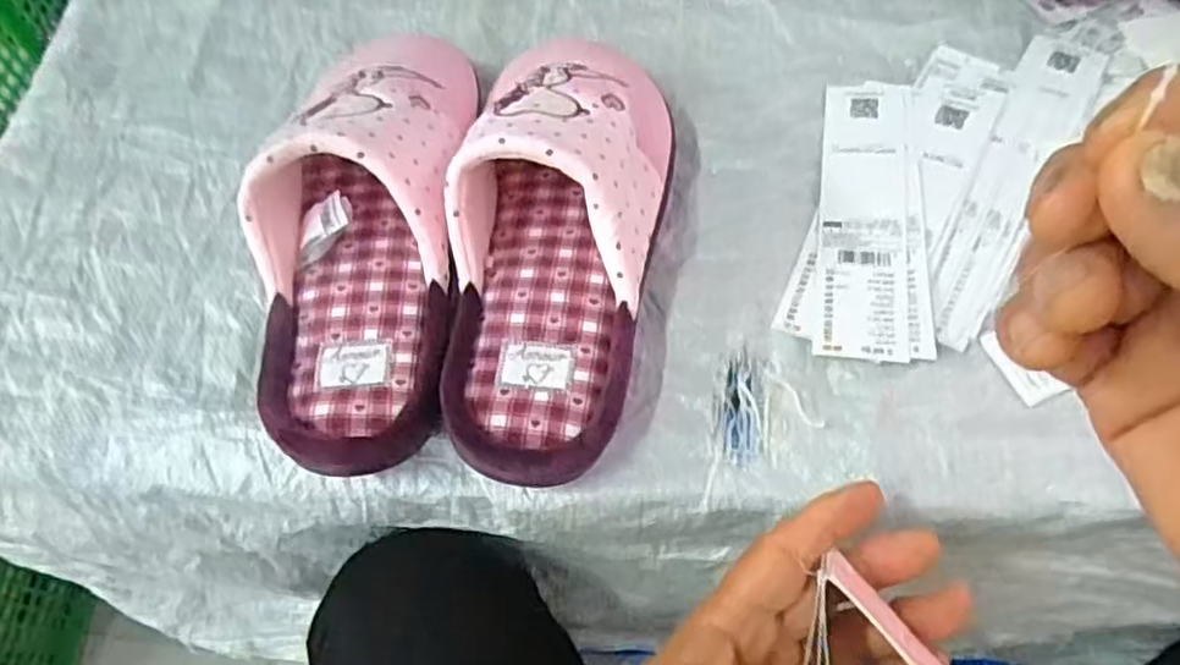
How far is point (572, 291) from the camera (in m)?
0.340
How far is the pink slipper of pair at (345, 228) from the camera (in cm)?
38.7
